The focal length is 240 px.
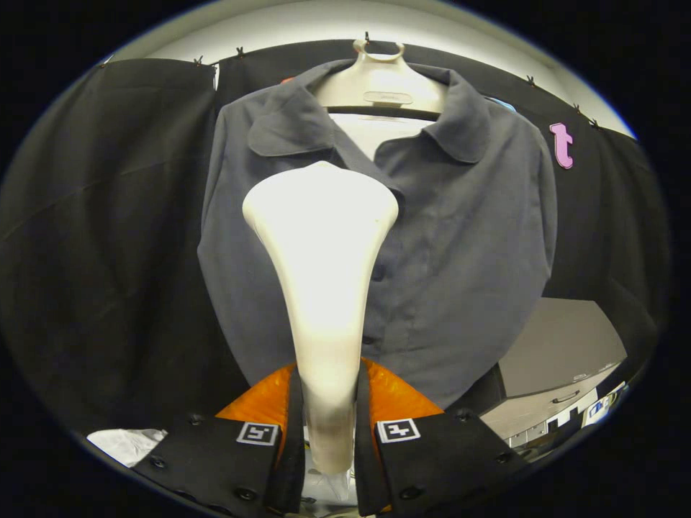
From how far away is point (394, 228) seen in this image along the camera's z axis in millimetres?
230

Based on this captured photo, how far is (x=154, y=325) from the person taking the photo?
0.588 m

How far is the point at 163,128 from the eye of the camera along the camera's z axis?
468 millimetres

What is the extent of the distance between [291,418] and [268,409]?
1.3 cm

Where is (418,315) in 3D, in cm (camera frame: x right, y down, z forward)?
(8.6, 7.4, 25.9)

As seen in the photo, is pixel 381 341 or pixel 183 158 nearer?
pixel 381 341

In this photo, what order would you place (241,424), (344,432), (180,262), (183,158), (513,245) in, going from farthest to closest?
1. (180,262)
2. (183,158)
3. (513,245)
4. (344,432)
5. (241,424)

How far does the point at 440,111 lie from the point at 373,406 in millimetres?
273

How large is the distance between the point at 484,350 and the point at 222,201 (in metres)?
0.399

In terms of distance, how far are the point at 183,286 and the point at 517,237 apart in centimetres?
98.7

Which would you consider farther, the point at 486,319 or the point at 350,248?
the point at 486,319

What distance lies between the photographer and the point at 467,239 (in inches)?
8.91

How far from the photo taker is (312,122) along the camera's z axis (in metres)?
0.186

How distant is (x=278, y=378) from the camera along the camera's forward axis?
4.26 inches

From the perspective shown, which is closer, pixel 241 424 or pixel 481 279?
pixel 241 424

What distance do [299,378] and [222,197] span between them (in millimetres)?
226

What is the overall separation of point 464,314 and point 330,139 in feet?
0.860

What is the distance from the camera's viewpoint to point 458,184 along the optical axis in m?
0.208

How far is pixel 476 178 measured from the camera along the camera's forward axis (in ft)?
0.668

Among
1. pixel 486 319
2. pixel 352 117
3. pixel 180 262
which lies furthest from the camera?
pixel 180 262

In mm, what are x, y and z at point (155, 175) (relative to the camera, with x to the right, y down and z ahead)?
(-589, -314, 517)

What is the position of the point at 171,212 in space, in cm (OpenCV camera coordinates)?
(-59.3, -19.3, 63.7)

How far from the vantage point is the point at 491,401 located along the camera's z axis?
0.844 feet
